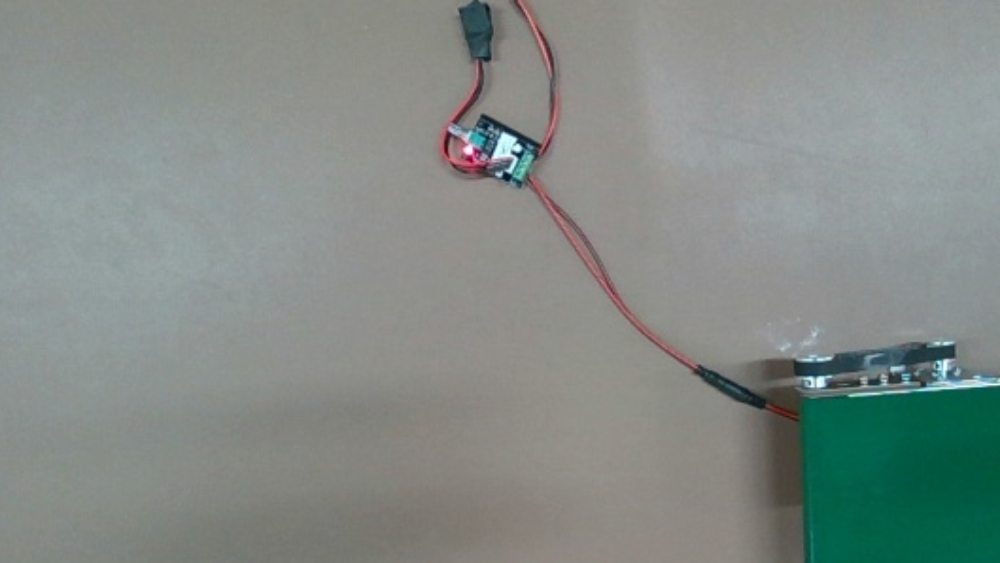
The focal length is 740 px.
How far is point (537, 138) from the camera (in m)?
0.534
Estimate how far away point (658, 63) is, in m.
0.526
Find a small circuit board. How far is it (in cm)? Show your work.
Pixel: (501, 146)
Edges: (468, 134), (530, 167)
Apparent size = √((530 - 468)² + (167 - 134)²) = 70 px
True size ≈ 5.0 cm
Depth = focal length × true size / apparent size = 740 × 5.0 / 70 = 52.9 cm
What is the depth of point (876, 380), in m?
0.506
